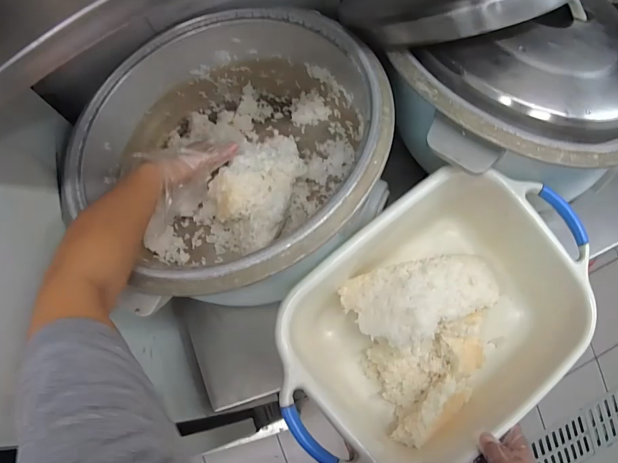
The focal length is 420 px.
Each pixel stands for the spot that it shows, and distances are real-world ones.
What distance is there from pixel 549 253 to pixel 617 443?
1.276 m

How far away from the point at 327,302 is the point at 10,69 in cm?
51.6

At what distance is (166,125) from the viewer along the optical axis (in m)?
0.697

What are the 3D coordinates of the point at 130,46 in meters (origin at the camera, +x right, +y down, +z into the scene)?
(-0.298, -0.325, 0.612)

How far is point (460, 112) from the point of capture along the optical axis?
45.0 cm

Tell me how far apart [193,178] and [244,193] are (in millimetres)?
72

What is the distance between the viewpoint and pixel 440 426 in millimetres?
520

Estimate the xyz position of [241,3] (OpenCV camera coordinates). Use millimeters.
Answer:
(-120, -424, 673)

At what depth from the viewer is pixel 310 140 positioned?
654 mm

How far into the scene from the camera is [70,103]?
636 mm

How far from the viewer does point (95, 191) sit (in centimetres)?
53.4

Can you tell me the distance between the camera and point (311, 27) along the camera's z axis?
543 millimetres

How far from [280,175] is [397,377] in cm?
33.1

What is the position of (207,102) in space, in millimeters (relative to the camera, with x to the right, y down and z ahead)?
(-181, -237, 715)

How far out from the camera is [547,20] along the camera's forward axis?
43.1cm

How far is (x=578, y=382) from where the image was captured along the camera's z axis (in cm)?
122.4
